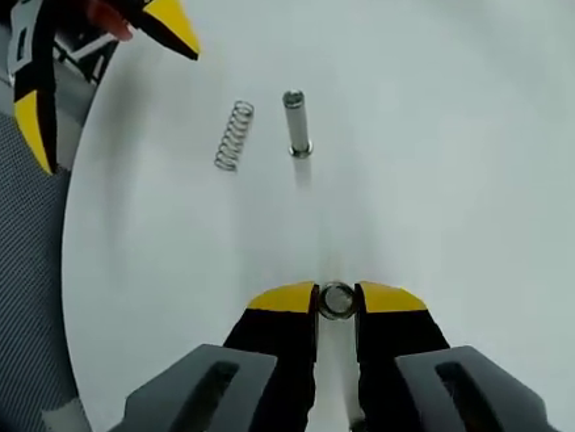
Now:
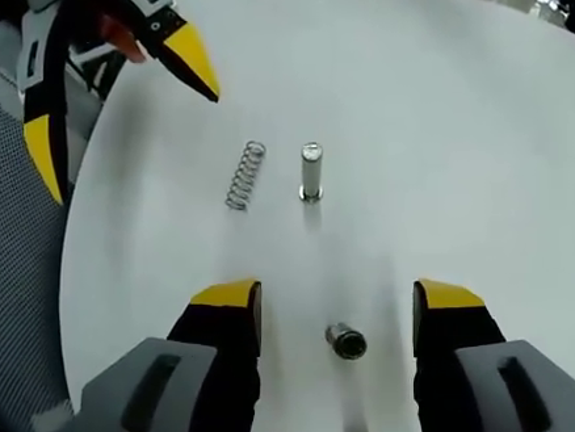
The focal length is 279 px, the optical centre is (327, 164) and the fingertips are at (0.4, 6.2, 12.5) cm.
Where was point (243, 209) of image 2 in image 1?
[233, 170]
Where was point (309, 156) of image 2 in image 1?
[291, 102]
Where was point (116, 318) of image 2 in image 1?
[119, 297]
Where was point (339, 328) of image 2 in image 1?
[335, 292]
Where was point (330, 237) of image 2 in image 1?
[322, 193]
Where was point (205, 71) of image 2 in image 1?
[184, 31]
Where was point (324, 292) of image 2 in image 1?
[319, 253]
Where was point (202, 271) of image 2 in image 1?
[196, 237]
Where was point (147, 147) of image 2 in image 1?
[141, 124]
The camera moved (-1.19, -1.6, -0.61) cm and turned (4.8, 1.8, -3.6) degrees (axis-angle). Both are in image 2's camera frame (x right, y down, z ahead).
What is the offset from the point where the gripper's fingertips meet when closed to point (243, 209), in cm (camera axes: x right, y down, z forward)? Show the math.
In image 1: (233, 170)
Lens distortion: small
Without the rotation = (233, 170) rotated by (-4.8, -1.8, 3.6) degrees = (222, 187)
Disparity in y = 187 - 209 = -22 px
Pixels from centre = 187 - 164 = 23 px
Depth = (focal length × move down - pixels from centre × move ahead) / disparity = (279 × (-1.6) - 23 × (-0.61)) / (-22) = (-446.4 - (-14.03)) / (-22) = -432.37 / (-22) = 19.7 cm
Right of the camera ≈ -6.1 cm
Down from the camera ≈ 3.4 cm
Offset = (right, down, depth) - fingertips = (-6.1, 3.4, 19.7) - (0.4, 6.2, 12.5) = (-6.5, -2.8, 7.2) cm
Is that point where the fingertips would close? no
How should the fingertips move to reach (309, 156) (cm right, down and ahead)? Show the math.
In image 1: (291, 102)
Lens distortion: small
Without the rotation = (291, 102) rotated by (-4.8, -1.8, 3.6) degrees = (286, 124)
Disparity in y = 124 - 156 = -32 px
Pixels from centre = 124 - 164 = -40 px
Depth = (focal length × move down - pixels from centre × move ahead) / disparity = (279 × (-1.6) - (-40) × (-0.61)) / (-32) = (-446.4 - 24.4) / (-32) = -470.8 / (-32) = 14.7 cm
Right of the camera = (x - centre x) × depth / focal length = (309 - 327) × 14.7 / 279 = -0.9 cm
Down from the camera = (y - centre y) × depth / focal length = (156 - 164) × 14.7 / 279 = -0.4 cm
Offset = (right, down, depth) - fingertips = (-0.9, -0.4, 14.7) - (0.4, 6.2, 12.5) = (-1.3, -6.6, 2.2) cm
Is that point where the fingertips would close? no
